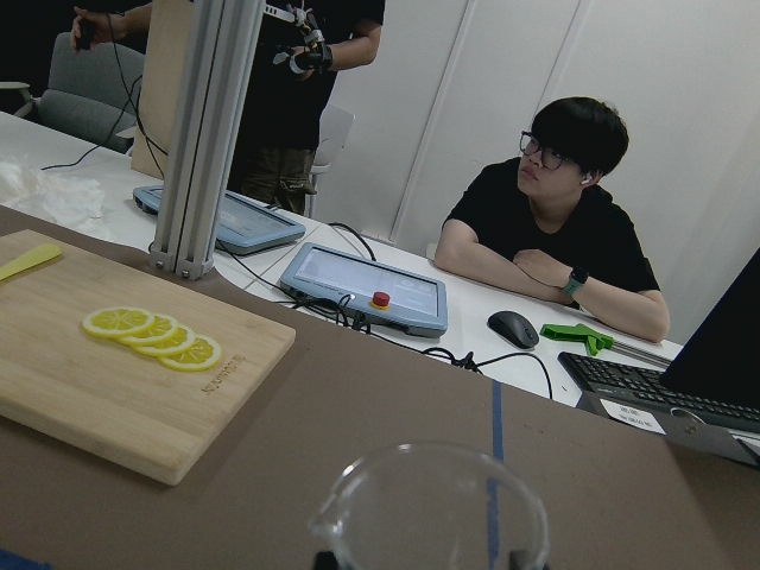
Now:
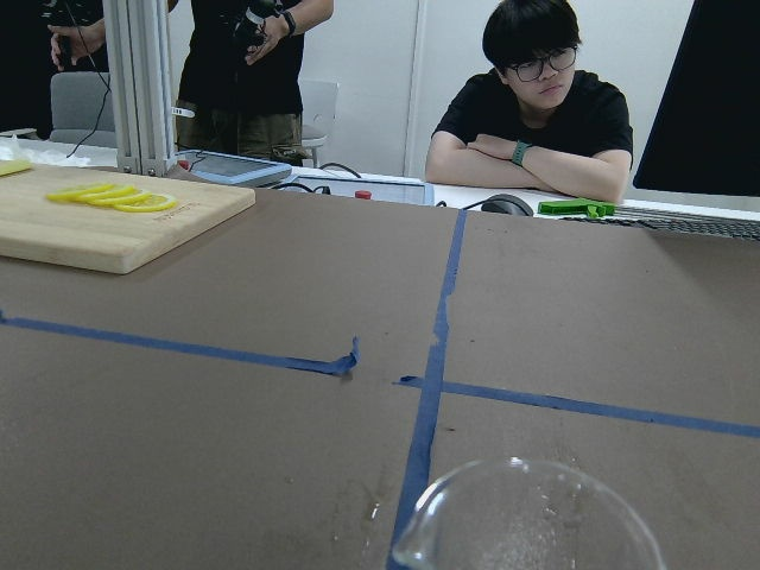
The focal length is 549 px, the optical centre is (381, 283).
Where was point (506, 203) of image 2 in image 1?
[515, 326]
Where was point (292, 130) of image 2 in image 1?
[304, 164]
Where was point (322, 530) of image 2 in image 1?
out of view
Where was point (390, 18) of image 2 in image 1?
[418, 62]
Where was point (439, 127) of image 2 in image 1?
[456, 214]
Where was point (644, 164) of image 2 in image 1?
[675, 368]
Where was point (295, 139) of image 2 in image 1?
[304, 174]
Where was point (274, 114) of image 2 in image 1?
[290, 148]
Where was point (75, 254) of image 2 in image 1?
[123, 454]
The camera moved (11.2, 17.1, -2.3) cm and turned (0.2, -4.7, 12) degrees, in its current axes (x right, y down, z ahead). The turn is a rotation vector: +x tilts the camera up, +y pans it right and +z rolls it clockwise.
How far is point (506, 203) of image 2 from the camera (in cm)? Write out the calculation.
In image 1: (515, 326)
Lens distortion: small
Without the rotation = (515, 326) rotated by (-0.2, 4.7, -12) degrees = (570, 295)
Disparity in y = 295 - 203 = 92 px
Pixels from centre = 295 - 283 = 12 px
Depth = (focal length × move down - pixels from centre × move ahead) / disparity = (549 × 17.1 - 12 × (-2.3)) / 92 = (9387.9 - (-27.6)) / 92 = 9415.5 / 92 = 102.3 cm
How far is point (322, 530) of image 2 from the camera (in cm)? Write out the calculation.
In image 1: out of view, so can't triangulate
Depth by eye ≈ 20.4 cm
